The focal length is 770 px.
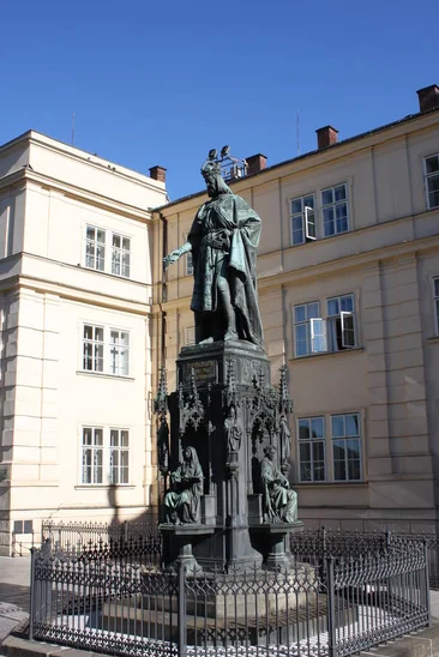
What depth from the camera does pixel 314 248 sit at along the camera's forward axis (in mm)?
23806

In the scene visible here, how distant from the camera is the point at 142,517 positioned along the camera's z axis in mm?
26207

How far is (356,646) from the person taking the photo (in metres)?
7.90

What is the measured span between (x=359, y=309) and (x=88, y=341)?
9.35 m

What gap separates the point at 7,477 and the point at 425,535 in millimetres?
12317

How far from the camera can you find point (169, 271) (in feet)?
93.5

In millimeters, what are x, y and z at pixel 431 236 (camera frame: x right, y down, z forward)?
(5788, -2509, 20879)

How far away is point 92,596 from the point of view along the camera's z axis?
32.9ft

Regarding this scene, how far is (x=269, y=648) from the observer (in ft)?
25.4

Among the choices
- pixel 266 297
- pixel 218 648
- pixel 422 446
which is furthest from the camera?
pixel 266 297

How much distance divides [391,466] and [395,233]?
6.60 meters

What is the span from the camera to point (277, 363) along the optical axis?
24.0m

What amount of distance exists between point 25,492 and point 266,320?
29.9ft

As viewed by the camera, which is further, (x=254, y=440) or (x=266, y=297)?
(x=266, y=297)

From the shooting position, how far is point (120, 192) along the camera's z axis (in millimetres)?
28515

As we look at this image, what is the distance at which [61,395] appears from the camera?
24.7m

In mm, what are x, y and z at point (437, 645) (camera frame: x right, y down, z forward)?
(2496, 3636, 8822)

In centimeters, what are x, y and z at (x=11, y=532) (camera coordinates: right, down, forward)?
(-609, 598, 2249)

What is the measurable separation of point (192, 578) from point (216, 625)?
2.04 ft

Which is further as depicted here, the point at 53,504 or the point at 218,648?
the point at 53,504

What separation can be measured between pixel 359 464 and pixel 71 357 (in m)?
9.98

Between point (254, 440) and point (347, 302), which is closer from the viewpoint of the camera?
point (254, 440)

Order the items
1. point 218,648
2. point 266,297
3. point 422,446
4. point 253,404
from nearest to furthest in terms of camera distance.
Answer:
point 218,648, point 253,404, point 422,446, point 266,297
